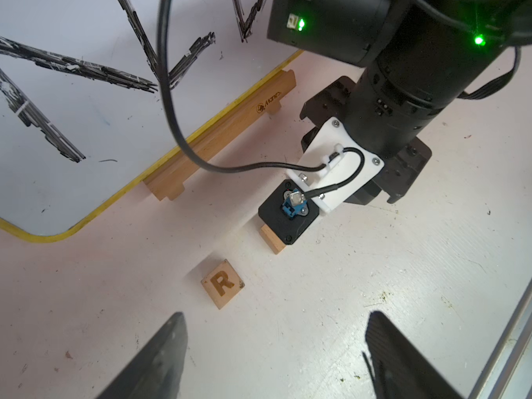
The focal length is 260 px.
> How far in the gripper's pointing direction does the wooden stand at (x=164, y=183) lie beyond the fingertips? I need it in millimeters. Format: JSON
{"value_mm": 156}
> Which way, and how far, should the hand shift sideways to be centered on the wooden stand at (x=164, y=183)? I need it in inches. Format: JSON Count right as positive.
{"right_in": -4.1}
